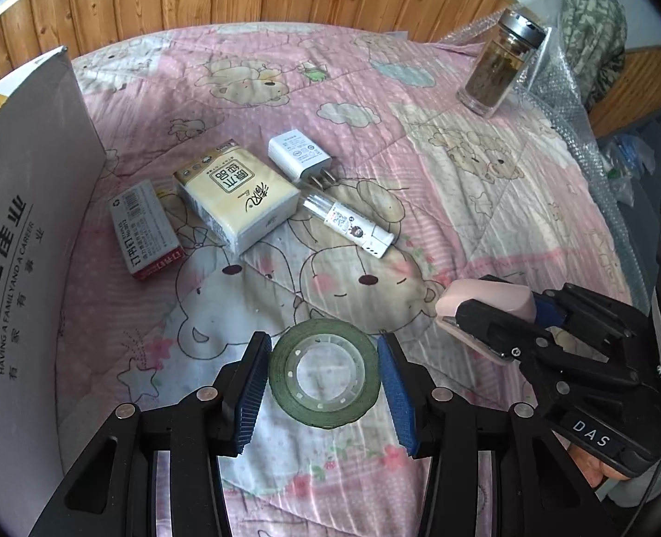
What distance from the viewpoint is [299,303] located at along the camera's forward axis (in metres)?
0.167

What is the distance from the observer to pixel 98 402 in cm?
11.2

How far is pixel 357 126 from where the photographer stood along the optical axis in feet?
0.824

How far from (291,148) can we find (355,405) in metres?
0.174

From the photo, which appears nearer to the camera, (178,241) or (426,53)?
(178,241)

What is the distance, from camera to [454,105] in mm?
331

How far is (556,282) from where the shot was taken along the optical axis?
228mm

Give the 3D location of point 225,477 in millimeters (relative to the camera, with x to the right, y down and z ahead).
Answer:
(-55, 112, 115)

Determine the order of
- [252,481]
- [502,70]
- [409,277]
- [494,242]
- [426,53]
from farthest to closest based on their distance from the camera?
[426,53] > [502,70] > [494,242] > [409,277] > [252,481]

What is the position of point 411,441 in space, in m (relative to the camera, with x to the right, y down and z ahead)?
(0.022, 0.047, 0.066)

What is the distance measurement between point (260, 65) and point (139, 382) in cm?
34.5

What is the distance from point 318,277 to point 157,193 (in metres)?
0.135

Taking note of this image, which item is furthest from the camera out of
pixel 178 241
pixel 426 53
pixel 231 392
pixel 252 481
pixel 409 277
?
pixel 426 53

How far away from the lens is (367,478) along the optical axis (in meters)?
0.131

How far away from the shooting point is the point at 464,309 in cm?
14.3

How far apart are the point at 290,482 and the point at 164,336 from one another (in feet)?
0.354

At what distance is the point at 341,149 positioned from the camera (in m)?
0.232

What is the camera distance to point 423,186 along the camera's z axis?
0.770ft

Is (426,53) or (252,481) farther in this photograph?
(426,53)

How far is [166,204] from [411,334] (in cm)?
19.0

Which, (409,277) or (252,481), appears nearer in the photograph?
(252,481)

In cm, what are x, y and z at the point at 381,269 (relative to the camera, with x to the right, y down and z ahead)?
(3.4, 0.0, 19.0)

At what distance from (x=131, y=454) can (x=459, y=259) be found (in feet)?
0.746
